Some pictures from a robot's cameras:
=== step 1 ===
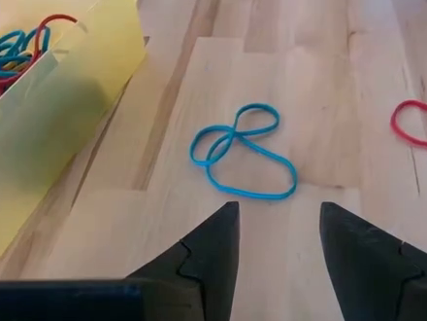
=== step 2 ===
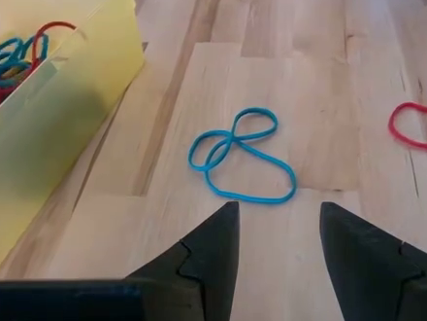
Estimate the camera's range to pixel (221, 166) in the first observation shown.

About 8.0in

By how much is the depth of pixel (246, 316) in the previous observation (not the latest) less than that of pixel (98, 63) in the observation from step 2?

2.8in

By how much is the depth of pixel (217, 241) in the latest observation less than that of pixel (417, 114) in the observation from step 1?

5.0in

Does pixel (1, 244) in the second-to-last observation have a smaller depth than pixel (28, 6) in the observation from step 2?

Yes

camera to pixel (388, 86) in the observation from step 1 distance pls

About 8.7in

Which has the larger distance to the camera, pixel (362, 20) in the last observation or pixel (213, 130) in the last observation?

Pixel (362, 20) in the last observation

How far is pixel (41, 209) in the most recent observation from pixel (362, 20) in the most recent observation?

About 11.7in

